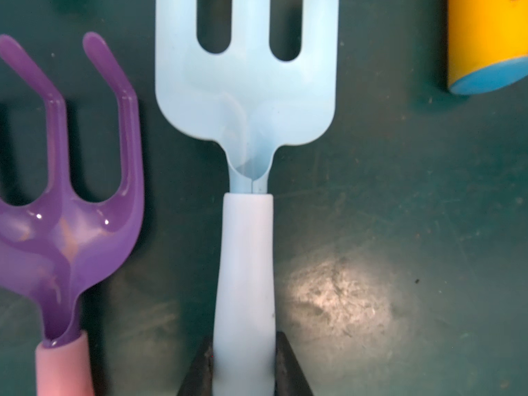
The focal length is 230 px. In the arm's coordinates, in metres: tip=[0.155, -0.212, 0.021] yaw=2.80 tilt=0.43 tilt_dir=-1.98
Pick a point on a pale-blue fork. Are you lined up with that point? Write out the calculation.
Pale-blue fork: at (246, 107)
Spot straight below the gripper: (243, 328)
Error right in the image ~ 0.002 m
Error up in the image ~ 0.084 m
Image right, in the arm's axes = (cos(yaw), sin(yaw)) = (cos(2.80), sin(2.80)) = (-0.942, 0.335)
Image up, in the arm's axes = (-sin(yaw), cos(yaw)) = (-0.335, -0.942)
Move = error right * image right + error up * image up = 0.002 * (-0.942, 0.335) + 0.084 * (-0.335, -0.942) = (-0.030, -0.078) m
New position = tip + move = (0.155, -0.212) + (-0.030, -0.078) = (0.125, -0.290) m
Distance to move = sqrt((-0.030)**2 + (-0.078)**2) = 0.084 m
Lined up (within 0.02 m)? 0.084 >= 0.02, so no
